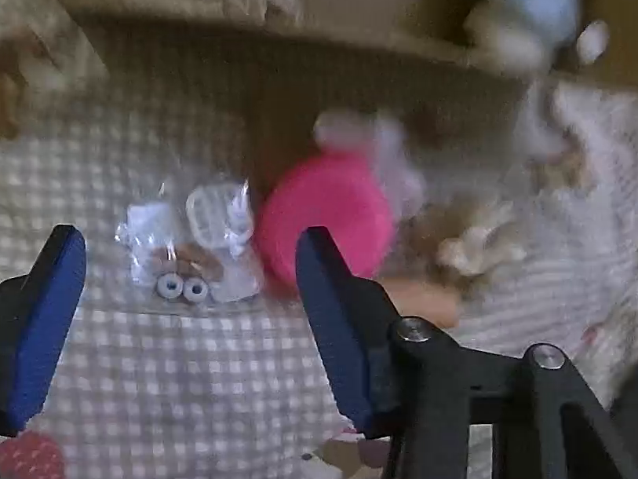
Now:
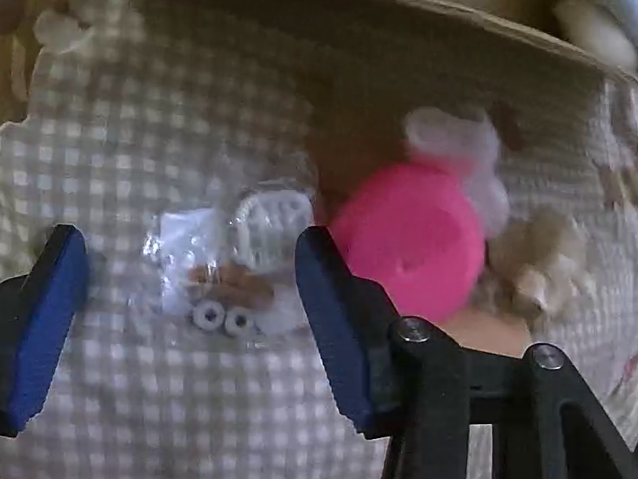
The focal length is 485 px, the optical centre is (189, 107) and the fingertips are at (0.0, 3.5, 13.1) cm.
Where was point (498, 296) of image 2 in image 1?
[428, 269]
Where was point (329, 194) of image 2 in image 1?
[262, 187]
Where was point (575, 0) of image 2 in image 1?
[482, 10]
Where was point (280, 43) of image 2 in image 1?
[216, 71]
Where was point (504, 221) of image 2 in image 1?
[419, 200]
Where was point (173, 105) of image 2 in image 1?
[131, 124]
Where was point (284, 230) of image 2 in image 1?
[225, 215]
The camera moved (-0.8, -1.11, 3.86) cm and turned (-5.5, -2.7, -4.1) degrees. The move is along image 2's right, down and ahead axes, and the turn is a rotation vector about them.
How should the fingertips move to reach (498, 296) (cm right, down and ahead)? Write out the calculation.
Match in image 1: (428, 269)
Lens distortion: too large to triangulate
Depth by eye ≈ 13.9 cm
Right of the camera ≈ 11.1 cm
Down from the camera ≈ 6.8 cm
Offset = (right, down, depth) − fingertips = (11.1, 6.8, 13.9) − (0.0, 3.5, 13.1) = (11.1, 3.3, 0.8) cm
Is that point where the fingertips would close? no
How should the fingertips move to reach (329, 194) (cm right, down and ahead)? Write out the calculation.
Match in image 1: (262, 187)
Lens distortion: too large to triangulate
Depth by eye ≈ 14.3 cm
Right of the camera ≈ 4.3 cm
Down from the camera ≈ 2.7 cm
Offset = (right, down, depth) − fingertips = (4.3, 2.7, 14.3) − (0.0, 3.5, 13.1) = (4.3, -0.8, 1.2) cm
Is that point where the fingertips would close? maybe
